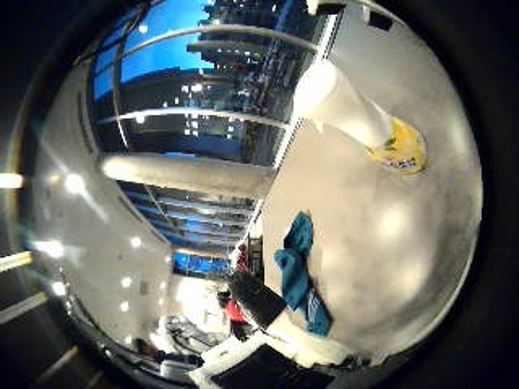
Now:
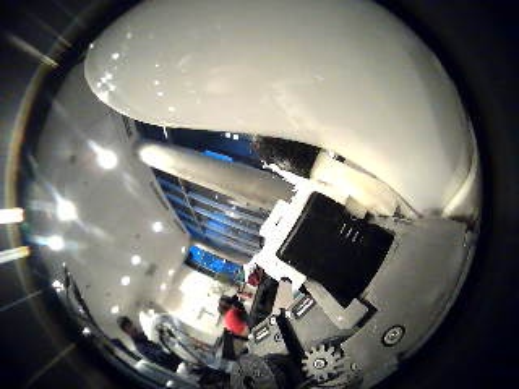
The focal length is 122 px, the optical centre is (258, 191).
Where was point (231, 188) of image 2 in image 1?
[199, 184]
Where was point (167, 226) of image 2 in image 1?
[146, 239]
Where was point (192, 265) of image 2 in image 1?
[180, 272]
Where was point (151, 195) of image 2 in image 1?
[123, 210]
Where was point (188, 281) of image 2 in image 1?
[182, 288]
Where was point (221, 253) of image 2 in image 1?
[205, 252]
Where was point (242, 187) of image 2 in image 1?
[210, 180]
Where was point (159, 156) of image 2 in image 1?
[122, 166]
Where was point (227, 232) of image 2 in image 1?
[206, 230]
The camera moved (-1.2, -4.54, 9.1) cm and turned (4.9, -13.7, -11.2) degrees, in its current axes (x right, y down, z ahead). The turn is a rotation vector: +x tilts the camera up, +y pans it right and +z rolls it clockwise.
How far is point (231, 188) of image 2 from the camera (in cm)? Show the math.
Match in image 1: (199, 184)
Lens distortion: small
Corrected for the turn = (199, 184) rotated by (-4.9, 13.7, 11.2) degrees = (233, 187)
Shift in x = 233 − 231 = 2 px, too small to triangulate
Estimated depth ≈ 183.2 cm
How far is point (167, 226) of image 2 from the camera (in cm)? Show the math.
Match in image 1: (146, 239)
Lens distortion: too large to triangulate
Estimated depth ≈ 406.5 cm
